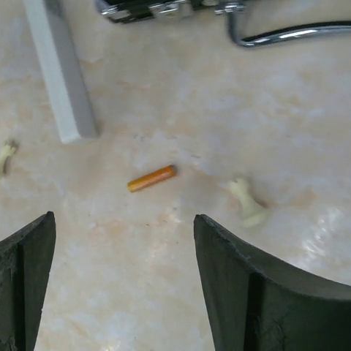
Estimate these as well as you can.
Tell me the distance from the viewpoint to the orange battery seen at (151,177). Answer in millimetres. Answer in a sentence. The estimated depth of the orange battery seen at (151,177) from the camera is 272 mm.
My fingers vs the orange battery seen at (151,177): how far apart, left to right? Answer in millimetres. Answer in a sentence. For the fingers to line up with the orange battery seen at (151,177), the hand should shift 21 mm to the right.
